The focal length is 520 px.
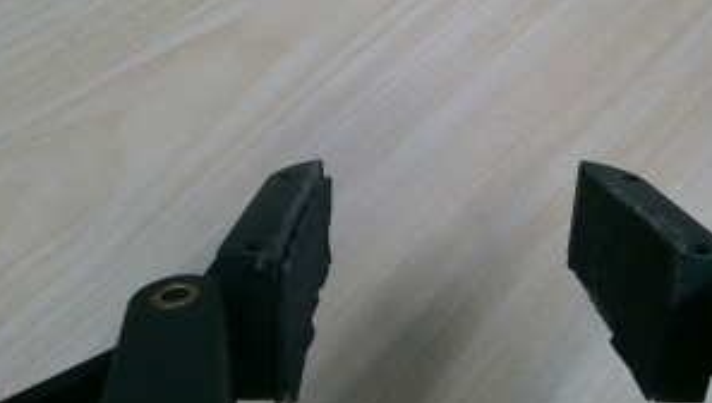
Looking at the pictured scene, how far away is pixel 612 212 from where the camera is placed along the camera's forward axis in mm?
84

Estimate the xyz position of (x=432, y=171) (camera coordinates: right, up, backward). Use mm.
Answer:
(23, 9, -150)

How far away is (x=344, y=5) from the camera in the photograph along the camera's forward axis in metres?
0.174

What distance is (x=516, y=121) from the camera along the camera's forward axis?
0.511 ft

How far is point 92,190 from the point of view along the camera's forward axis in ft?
0.493

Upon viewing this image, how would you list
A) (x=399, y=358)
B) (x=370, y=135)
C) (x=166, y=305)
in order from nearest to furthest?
(x=166, y=305), (x=399, y=358), (x=370, y=135)

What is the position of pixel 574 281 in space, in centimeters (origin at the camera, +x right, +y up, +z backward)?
(5.9, -2.2, -13.7)

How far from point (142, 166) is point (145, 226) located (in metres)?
0.018

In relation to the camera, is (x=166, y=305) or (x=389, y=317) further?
(x=389, y=317)

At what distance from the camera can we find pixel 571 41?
0.167 metres

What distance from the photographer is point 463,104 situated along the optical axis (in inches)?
6.24

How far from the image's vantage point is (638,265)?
76mm

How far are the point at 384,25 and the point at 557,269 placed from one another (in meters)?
0.095

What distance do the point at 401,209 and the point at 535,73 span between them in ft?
0.214

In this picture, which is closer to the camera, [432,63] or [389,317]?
[389,317]

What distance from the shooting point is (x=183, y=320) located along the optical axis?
0.216ft

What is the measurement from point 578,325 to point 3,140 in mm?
167

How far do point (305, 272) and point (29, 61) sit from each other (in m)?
0.134

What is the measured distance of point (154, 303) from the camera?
0.069 m

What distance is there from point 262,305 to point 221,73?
0.110 meters

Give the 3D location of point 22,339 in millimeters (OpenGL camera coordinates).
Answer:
(-80, -33, -136)

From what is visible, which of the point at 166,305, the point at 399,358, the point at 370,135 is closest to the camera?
the point at 166,305

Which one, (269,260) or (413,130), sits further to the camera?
(413,130)
